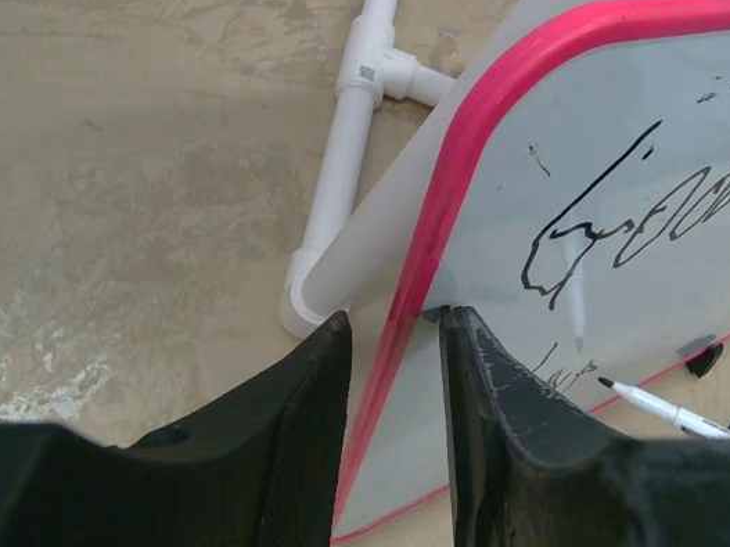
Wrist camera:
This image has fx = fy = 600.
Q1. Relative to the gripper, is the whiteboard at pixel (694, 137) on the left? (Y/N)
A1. N

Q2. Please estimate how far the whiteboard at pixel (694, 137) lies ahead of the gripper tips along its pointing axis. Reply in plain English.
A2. Only counting the approach direction, the whiteboard at pixel (694, 137) is forward of the fingertip plane by 3.2 centimetres.

